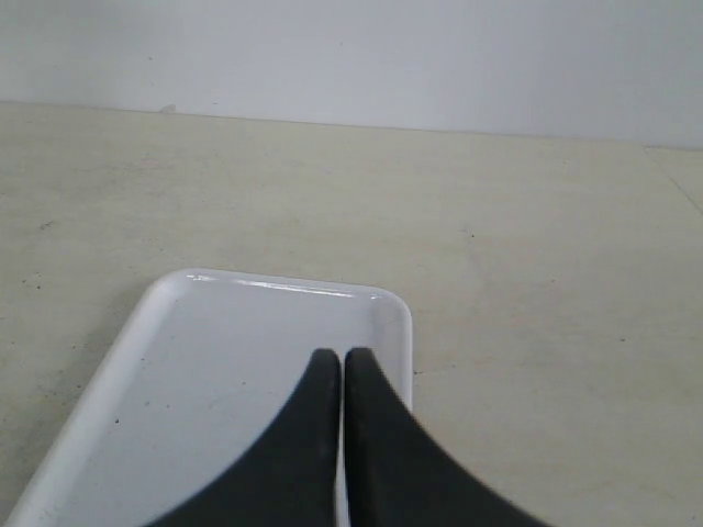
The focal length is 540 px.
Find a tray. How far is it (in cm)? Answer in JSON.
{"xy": [209, 356], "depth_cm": 36.3}
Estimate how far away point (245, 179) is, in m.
0.55
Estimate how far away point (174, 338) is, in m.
0.37
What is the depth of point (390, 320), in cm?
39.4
